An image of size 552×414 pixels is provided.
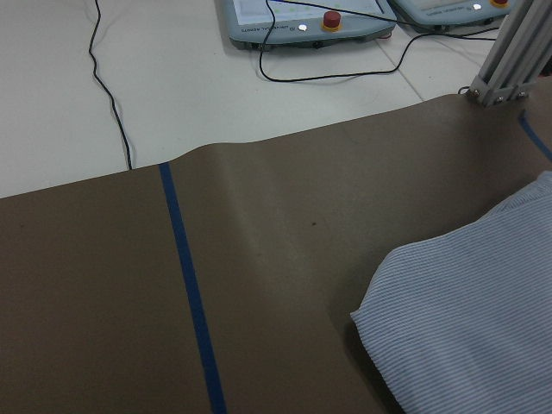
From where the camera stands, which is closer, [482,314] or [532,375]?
[532,375]

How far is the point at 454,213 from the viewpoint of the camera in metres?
0.386

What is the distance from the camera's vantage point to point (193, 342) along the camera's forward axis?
309mm

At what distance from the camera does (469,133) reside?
44.6 centimetres

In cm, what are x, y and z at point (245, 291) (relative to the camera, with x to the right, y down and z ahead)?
(-2.6, 6.8, 33.4)

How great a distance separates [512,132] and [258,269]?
1.079 ft

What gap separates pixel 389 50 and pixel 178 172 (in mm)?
490

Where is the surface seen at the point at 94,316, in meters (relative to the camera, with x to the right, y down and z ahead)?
(-0.145, 0.085, 0.319)

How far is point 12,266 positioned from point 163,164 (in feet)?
0.526

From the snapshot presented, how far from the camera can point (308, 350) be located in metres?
0.308

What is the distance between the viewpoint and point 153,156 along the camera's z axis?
55.4 centimetres

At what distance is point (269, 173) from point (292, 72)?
0.325m

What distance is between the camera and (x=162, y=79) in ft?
2.121

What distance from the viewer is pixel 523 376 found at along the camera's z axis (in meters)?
0.299

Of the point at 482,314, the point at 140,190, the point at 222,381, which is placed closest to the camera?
the point at 222,381

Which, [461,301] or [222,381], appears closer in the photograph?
[222,381]

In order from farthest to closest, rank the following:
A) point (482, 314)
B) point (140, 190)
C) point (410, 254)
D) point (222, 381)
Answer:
point (140, 190) > point (410, 254) > point (482, 314) > point (222, 381)

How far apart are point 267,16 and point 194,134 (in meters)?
0.276

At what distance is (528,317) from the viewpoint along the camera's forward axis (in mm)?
326

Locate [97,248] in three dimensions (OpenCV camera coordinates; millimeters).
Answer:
(-158, 35, 353)

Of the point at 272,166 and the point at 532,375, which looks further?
the point at 272,166

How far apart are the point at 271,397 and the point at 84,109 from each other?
51.2 cm

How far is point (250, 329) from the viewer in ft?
1.036
